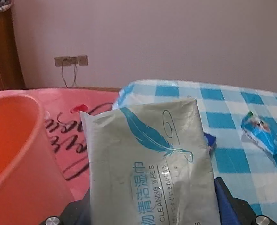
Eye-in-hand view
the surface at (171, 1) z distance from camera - 1.2 m.
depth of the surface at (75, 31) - 1.5 m.
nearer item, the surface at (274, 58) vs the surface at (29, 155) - The surface at (29, 155).
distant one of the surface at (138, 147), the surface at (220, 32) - The surface at (220, 32).
